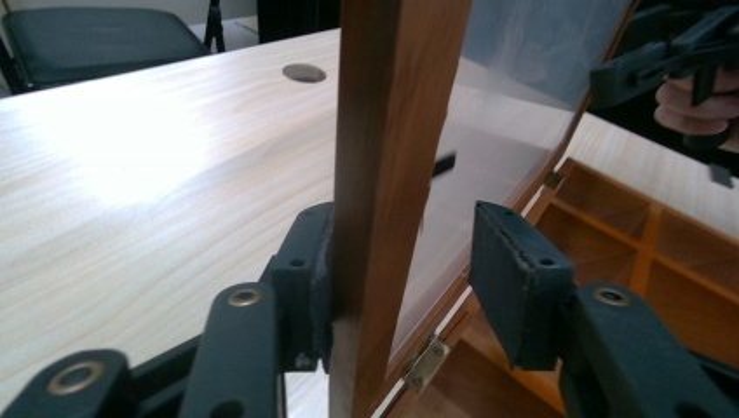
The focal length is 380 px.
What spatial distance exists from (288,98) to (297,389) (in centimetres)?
28.7

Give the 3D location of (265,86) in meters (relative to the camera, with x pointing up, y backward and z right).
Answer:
(0.129, -0.395, -0.109)

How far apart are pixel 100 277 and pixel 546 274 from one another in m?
0.227

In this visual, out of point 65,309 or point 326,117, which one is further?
point 326,117

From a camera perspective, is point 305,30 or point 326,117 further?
point 305,30

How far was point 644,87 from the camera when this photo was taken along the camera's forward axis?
0.674ft

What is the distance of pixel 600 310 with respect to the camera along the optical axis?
0.060m

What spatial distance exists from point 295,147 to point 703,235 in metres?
0.303

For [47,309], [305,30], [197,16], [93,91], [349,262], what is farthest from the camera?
[197,16]

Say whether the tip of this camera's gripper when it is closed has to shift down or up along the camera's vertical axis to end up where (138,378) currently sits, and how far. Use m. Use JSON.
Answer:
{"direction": "down", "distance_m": 0.019}

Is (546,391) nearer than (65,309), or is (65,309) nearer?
(546,391)

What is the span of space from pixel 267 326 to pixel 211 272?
17.9cm

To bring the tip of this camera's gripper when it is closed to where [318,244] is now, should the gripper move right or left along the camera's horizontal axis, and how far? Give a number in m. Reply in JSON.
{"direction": "left", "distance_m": 0.021}

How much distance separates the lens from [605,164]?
403mm

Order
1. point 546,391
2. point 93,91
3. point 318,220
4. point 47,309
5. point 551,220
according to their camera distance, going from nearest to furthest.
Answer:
point 318,220 < point 546,391 < point 47,309 < point 551,220 < point 93,91

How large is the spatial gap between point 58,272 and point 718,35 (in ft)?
1.232

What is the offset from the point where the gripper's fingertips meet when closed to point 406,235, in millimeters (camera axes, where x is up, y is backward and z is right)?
(2, 43, -3)

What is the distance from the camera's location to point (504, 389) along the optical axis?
0.156m

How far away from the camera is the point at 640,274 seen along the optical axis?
20.7 centimetres

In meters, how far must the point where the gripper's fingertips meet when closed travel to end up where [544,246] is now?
0.046

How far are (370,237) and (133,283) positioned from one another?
19.8cm

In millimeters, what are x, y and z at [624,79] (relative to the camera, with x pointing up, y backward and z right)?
(69, -200, 136)

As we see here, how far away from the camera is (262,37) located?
1527mm

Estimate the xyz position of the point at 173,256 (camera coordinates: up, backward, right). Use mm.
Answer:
(-28, -223, -116)

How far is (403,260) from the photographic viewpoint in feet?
0.245

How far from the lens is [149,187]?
0.260m

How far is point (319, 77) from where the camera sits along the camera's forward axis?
1.415 ft
